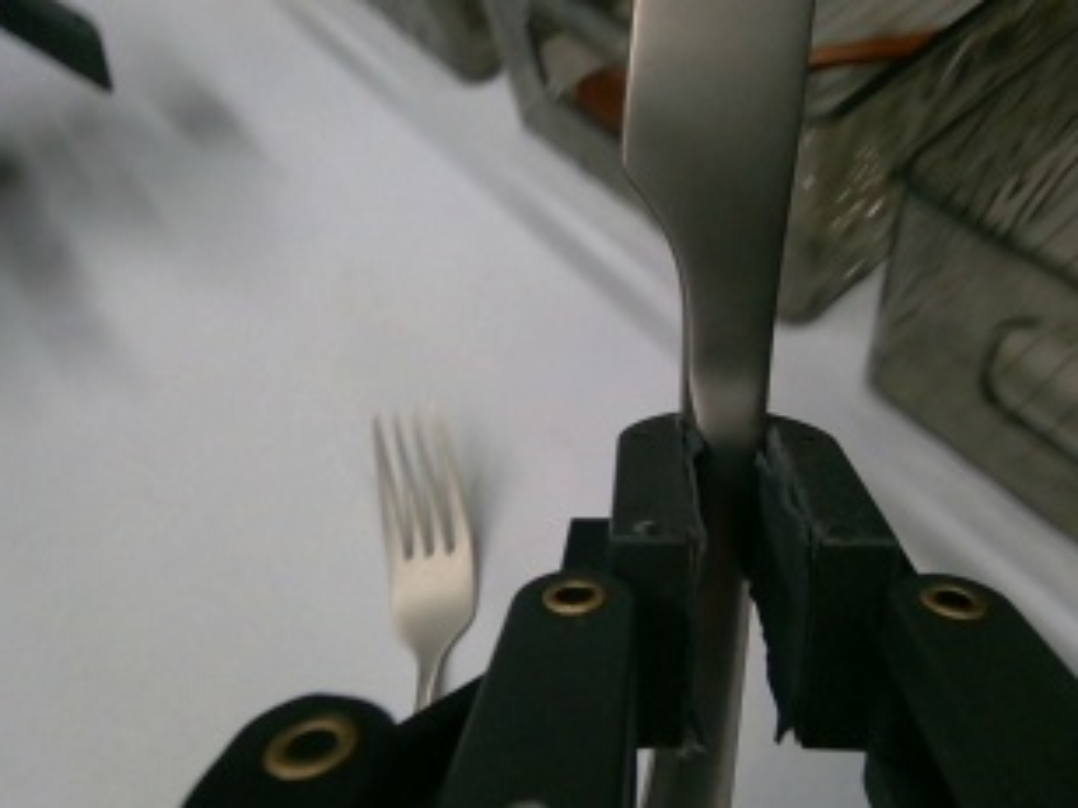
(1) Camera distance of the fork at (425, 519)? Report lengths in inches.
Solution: 8.4 inches
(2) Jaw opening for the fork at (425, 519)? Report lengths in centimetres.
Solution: 2.4 centimetres
